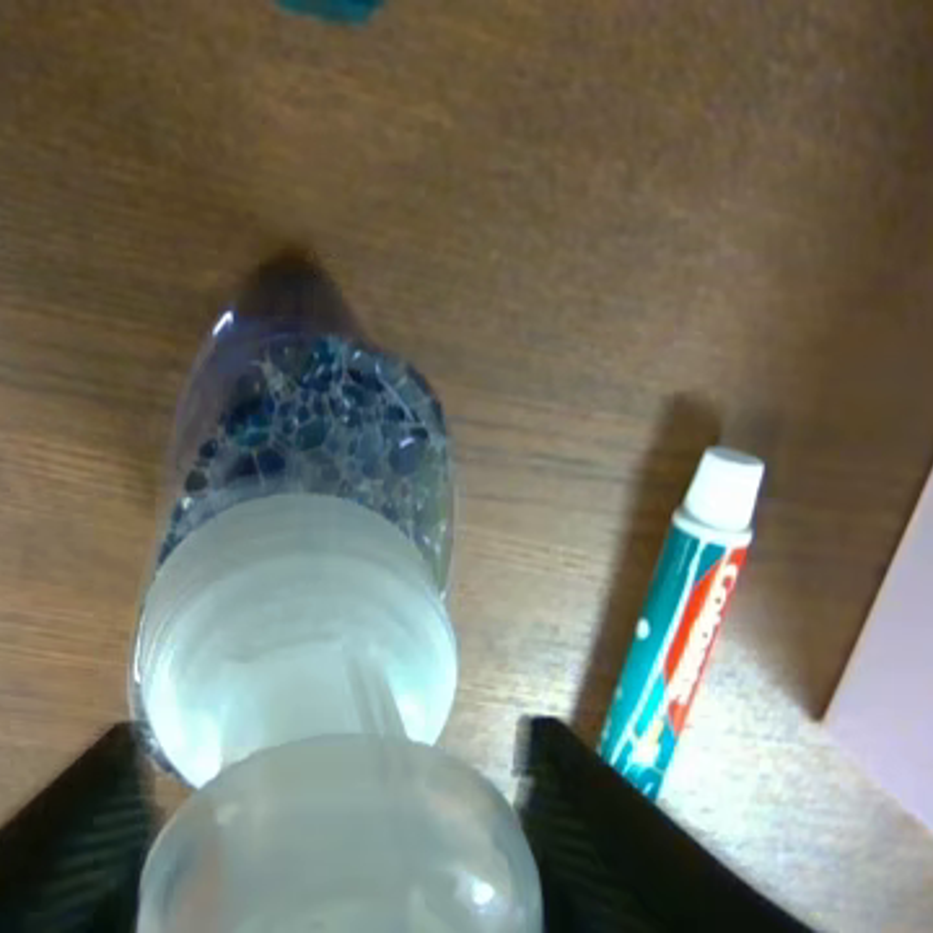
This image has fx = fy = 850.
**Question:** To pick up the toothpaste cap, how wide is it across?
**Answer:** Something like 0.017 meters.

**Question:** Give me the range from the camera to the toothpaste cap.
**Answer:** Its depth is about 0.233 meters.

